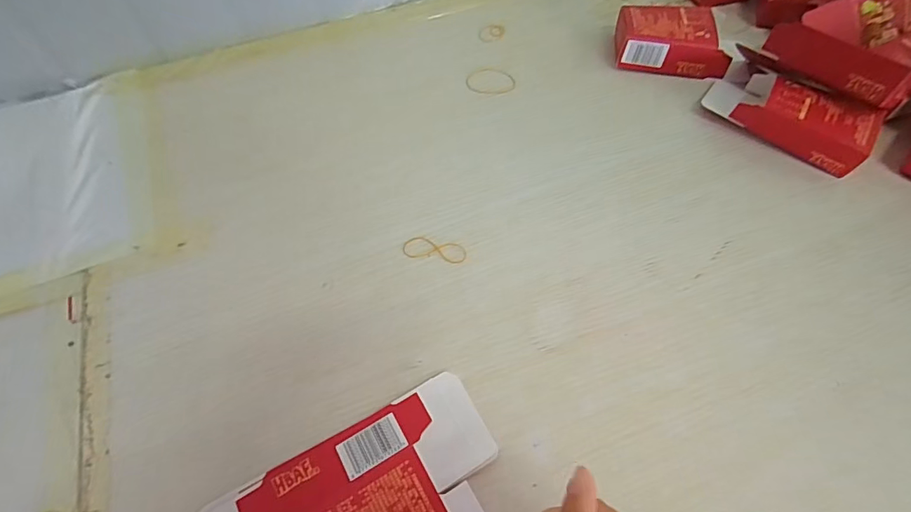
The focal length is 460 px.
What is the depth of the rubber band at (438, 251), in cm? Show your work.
Opposite edges: (402, 245), (467, 255)
Actual span ≈ 5.9 cm
Apparent span = √((467 − 402)² + (255 − 245)²) = 66 px
Depth = focal length × actual span ÷ apparent span = 460 × 5.9 ÷ 66 = 41.1 cm
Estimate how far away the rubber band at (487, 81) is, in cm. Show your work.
Opposite edges: (465, 79), (516, 84)
Actual span ≈ 5.8 cm
Apparent span = √((516 − 465)² + (84 − 79)²) = 51 px
Depth = focal length × actual span ÷ apparent span = 460 × 5.8 ÷ 51 = 52.3 cm
